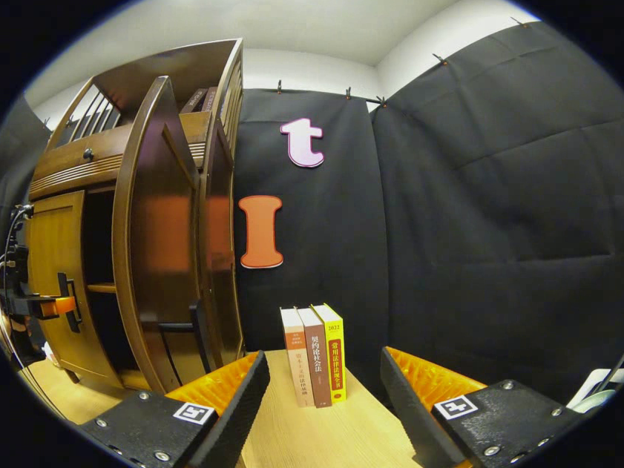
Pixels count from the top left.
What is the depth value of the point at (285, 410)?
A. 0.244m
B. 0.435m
B
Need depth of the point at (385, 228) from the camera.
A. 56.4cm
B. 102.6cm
B
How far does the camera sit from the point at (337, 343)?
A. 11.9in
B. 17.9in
B
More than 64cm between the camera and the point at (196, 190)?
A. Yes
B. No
B
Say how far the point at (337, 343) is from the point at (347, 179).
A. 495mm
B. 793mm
B
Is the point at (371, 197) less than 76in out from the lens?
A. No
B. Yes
B
